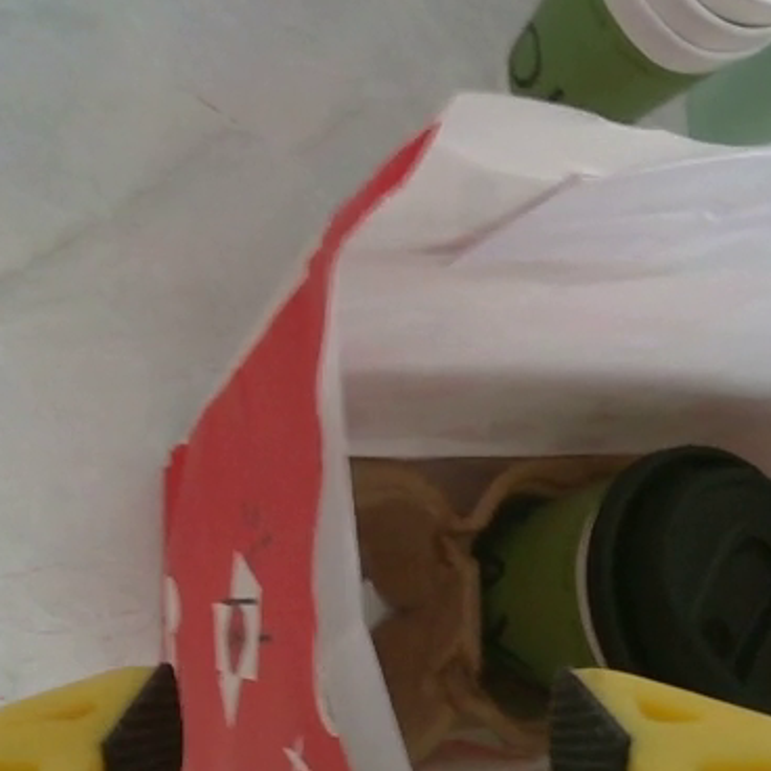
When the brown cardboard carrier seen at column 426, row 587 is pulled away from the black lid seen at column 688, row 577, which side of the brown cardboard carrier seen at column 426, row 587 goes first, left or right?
left
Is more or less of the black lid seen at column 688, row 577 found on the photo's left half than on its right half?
less
